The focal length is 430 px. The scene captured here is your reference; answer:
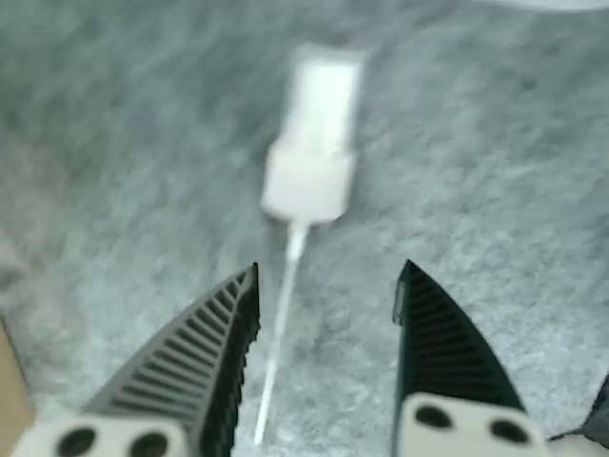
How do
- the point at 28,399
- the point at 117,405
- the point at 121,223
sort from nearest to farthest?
the point at 117,405 < the point at 121,223 < the point at 28,399

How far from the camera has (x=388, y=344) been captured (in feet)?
0.551

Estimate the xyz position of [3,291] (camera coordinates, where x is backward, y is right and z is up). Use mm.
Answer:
(-148, -104, -21)

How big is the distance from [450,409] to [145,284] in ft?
0.361

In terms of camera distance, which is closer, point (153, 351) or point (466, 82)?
point (153, 351)

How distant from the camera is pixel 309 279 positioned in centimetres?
15.0

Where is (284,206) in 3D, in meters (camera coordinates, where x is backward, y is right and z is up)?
(-0.129, -0.006, 0.008)

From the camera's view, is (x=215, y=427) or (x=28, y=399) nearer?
(x=215, y=427)

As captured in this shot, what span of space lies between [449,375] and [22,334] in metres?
0.151

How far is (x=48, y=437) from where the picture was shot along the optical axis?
0.070 metres

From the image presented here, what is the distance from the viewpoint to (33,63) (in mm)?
111

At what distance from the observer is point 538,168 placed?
0.132m

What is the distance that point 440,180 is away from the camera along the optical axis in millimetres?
132

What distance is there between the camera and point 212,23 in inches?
4.27

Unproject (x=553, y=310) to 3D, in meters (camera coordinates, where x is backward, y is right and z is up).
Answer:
(-0.163, 0.094, -0.030)

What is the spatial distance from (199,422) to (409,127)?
0.305 feet

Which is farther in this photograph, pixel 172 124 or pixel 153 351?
pixel 172 124

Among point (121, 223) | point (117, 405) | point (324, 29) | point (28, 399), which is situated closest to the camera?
point (117, 405)

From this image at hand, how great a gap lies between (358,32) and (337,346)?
0.365 feet

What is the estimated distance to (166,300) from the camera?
152 mm

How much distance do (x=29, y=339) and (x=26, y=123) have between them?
0.085m

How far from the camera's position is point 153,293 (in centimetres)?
15.1
